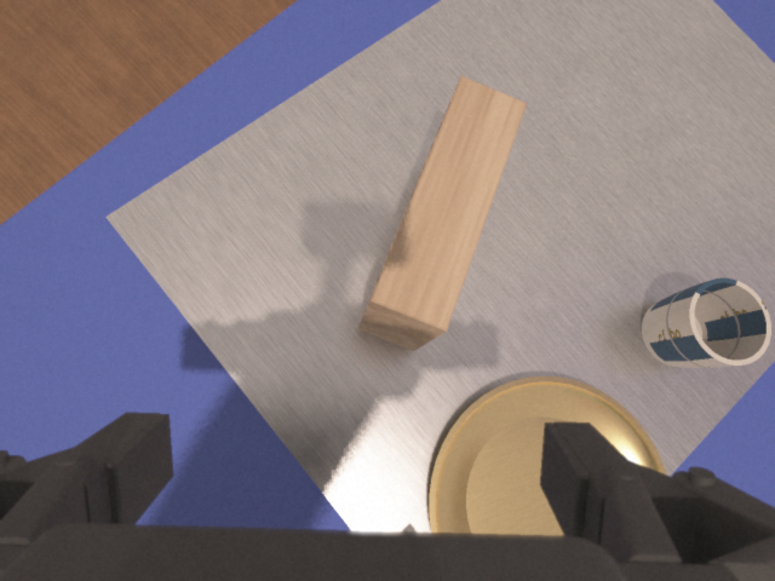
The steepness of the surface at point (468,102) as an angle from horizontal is 0 deg.
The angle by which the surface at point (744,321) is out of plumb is 1 deg.
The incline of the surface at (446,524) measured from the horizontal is 26 deg.
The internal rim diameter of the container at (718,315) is 4.2 cm.
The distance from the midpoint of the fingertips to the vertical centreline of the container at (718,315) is 21.4 cm.
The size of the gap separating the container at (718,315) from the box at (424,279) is 12.4 cm.
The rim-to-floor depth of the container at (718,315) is 4.5 cm.
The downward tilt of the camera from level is 75 deg.
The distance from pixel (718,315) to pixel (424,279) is 20.1 cm.
